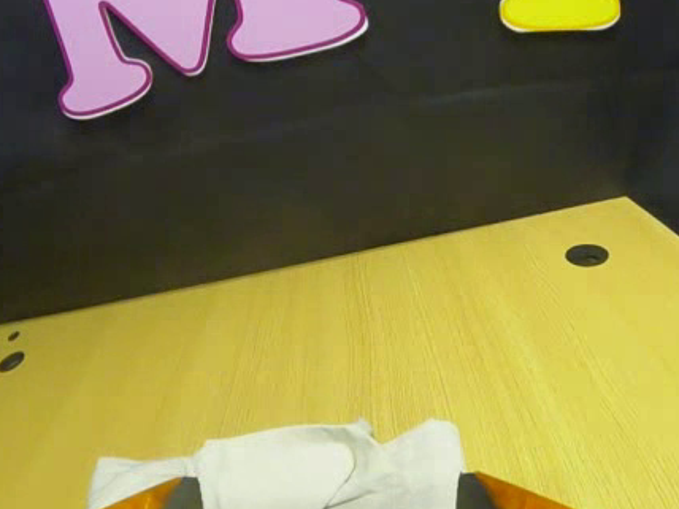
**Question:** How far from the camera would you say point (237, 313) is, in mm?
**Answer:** It's 663 mm away.

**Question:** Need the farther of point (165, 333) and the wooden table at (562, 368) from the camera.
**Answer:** Point (165, 333), by depth.

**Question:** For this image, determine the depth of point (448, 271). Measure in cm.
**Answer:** Roughly 63 cm from the viewpoint.

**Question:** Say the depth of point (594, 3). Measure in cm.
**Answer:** 50 cm.

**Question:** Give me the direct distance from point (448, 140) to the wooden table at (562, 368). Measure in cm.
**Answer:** approx 34 cm

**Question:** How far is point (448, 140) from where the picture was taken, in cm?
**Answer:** Estimated at 61 cm.

